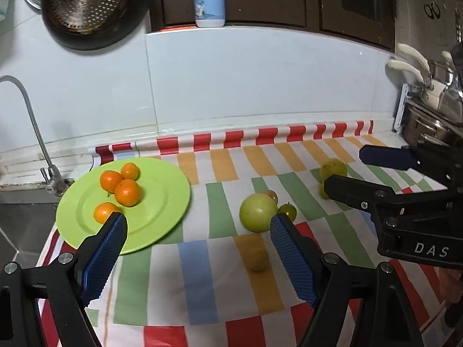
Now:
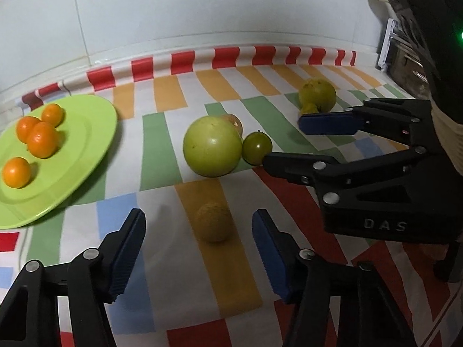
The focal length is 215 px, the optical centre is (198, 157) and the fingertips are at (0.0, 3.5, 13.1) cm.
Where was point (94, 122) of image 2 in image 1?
[169, 185]
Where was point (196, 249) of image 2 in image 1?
[246, 274]
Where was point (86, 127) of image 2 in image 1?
[163, 187]
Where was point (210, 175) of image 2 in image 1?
[256, 231]
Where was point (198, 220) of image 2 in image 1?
[247, 258]
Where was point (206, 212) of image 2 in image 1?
[252, 253]
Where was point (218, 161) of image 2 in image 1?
[262, 223]
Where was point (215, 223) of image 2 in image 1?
[257, 260]
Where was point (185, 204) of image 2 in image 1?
[239, 248]
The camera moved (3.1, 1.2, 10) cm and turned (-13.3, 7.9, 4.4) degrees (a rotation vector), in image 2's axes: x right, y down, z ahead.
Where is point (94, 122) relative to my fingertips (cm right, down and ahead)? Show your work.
Match in image 1: (169, 185)
Lens distortion: too large to triangulate
Depth ≈ 23.2 cm
Right of the camera ≈ -12.3 cm
Down from the camera ≈ -4.2 cm
From the fingertips = (right, down, depth) - fingertips = (-12.3, -4.2, 23.2) - (0.0, 3.5, 13.1) = (-12.3, -7.7, 10.1) cm
Between the fingers? no
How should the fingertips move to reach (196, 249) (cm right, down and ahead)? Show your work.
Match in image 1: (246, 274)
Lens distortion: too large to triangulate
Depth ≈ 13.7 cm
Right of the camera ≈ -0.1 cm
Down from the camera ≈ 6.2 cm
From the fingertips = (right, down, depth) - fingertips = (-0.1, 6.2, 13.7) - (0.0, 3.5, 13.1) = (-0.1, 2.7, 0.6) cm
Between the fingers? no
